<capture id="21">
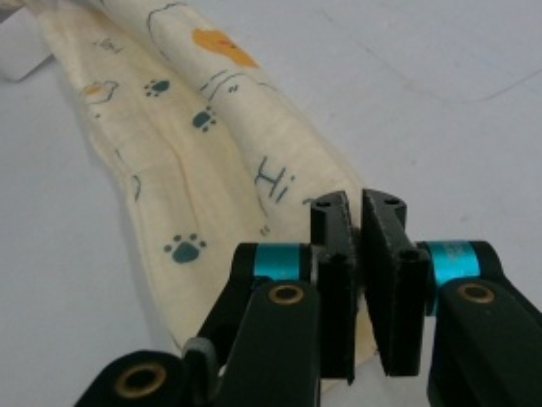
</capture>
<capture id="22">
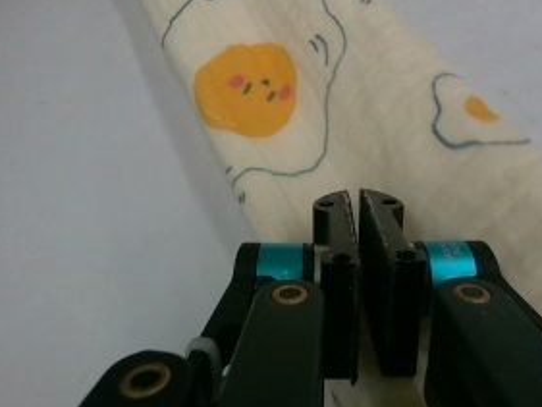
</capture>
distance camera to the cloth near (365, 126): 11.9 cm
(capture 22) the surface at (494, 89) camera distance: 12.3 cm
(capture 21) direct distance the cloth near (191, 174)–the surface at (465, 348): 16.9 cm
